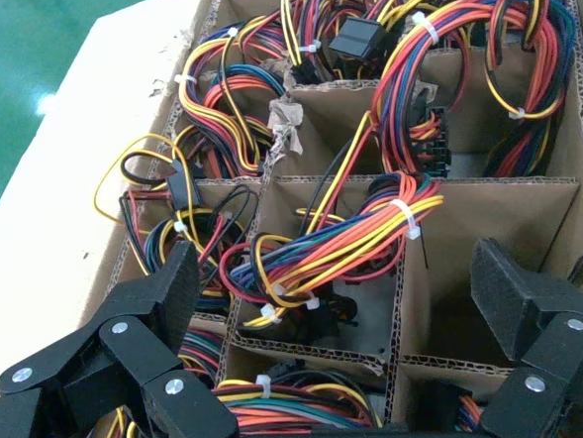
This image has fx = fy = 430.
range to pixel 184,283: 142mm.
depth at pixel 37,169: 310mm.
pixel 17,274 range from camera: 268mm.
